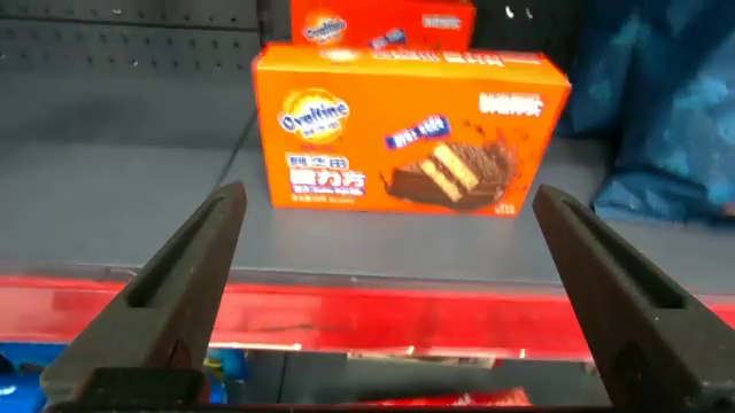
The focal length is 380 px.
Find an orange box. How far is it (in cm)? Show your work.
Location: (407, 131)
Edge pixels: (260, 125), (549, 136)
Apparent span = √((549 − 260)² + (136 − 125)²) = 289 px
Real span ≈ 18.5 cm
Depth = focal length × real span ÷ apparent span = 380 × 18.5 ÷ 289 = 24.3 cm
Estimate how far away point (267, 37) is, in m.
0.435
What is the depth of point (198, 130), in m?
0.357
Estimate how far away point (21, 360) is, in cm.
50.1
